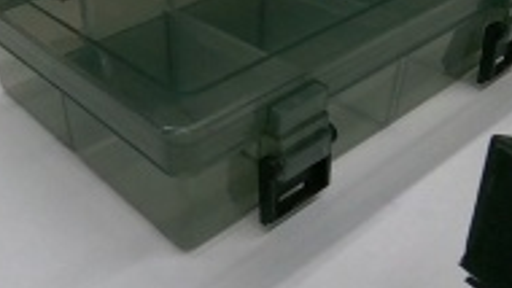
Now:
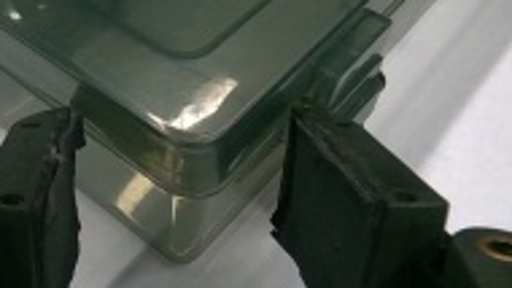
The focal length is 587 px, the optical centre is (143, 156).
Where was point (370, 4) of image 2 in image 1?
[316, 75]
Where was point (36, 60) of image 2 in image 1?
[99, 97]
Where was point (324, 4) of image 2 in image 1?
[282, 75]
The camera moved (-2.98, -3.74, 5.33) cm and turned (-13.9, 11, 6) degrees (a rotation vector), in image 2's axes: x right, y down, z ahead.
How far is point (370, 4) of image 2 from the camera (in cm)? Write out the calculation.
Match in image 1: (316, 75)
Lens distortion: small
With the camera's turn undone = (316, 75) rotated by (13.9, -11, -6) degrees = (189, -85)
Parallax in x = 189 - 370 = -181 px
Pixels from centre = 189 - 143 = 46 px
Depth = (focal length * move right - pixels from centre * move ahead) / parallax = (587 * (-2.98) - 46 * 5.33) / (-181) = (-1749.26 - 245.18) / (-181) = -1994.44 / (-181) = 11.0 cm
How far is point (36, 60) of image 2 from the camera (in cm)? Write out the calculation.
Match in image 1: (99, 97)
Lens distortion: small
With the camera's turn undone = (99, 97) rotated by (13.9, -11, -6) degrees = (-38, -47)
Parallax in y = -47 - 60 = -107 px
Pixels from centre = -47 - 156 = -203 px
Depth = (focal length * move down - pixels from centre * move ahead) / parallax = (587 * (-3.74) - (-203) * 5.33) / (-107) = (-2195.38 - (-1081.99)) / (-107) = -1113.39 / (-107) = 10.4 cm
